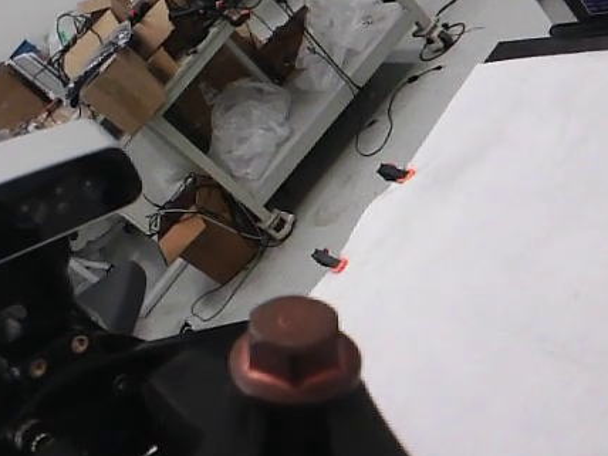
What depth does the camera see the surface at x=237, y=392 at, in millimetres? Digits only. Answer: 108
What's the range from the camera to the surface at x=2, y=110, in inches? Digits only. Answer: 123.1
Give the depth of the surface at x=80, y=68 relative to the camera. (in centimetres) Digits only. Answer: 240.9
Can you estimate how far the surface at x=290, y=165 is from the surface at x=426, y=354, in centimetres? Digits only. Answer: 199.8
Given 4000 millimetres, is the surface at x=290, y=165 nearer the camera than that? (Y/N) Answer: Y
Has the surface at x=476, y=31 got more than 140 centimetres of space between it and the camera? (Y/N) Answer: Y
